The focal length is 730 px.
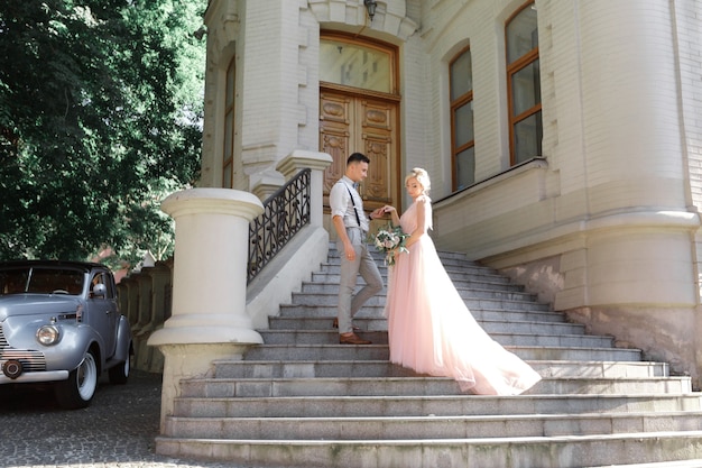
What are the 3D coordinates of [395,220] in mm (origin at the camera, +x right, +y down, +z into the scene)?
(449, -136, 7406)

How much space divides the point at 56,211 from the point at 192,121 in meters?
5.66

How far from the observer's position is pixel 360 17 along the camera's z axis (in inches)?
550

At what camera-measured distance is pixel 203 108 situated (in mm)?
18125

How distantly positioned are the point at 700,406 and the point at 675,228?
2523 millimetres

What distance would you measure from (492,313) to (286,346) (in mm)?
3028

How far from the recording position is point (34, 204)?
14156 mm

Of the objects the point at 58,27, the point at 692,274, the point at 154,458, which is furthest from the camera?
the point at 58,27

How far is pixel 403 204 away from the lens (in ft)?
45.7

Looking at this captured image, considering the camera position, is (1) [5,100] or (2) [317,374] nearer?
(2) [317,374]

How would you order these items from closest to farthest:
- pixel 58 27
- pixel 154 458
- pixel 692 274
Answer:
pixel 154 458 < pixel 692 274 < pixel 58 27

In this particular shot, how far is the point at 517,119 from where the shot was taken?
11.8 metres

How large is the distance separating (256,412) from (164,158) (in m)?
13.0

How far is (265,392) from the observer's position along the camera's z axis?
6.34m

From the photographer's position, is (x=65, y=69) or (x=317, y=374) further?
(x=65, y=69)

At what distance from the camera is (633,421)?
20.2 feet

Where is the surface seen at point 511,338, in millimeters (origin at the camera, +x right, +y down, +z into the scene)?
(1787, 1158, 8109)

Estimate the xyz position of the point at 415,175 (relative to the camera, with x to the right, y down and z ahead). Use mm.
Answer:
(618, -559, 6996)

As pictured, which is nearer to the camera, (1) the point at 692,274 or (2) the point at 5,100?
(1) the point at 692,274

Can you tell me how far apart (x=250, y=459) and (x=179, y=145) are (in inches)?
546

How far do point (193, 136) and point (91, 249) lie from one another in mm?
4234

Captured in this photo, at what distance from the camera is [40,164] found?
11.6m

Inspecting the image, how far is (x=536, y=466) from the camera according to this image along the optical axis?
18.1 feet
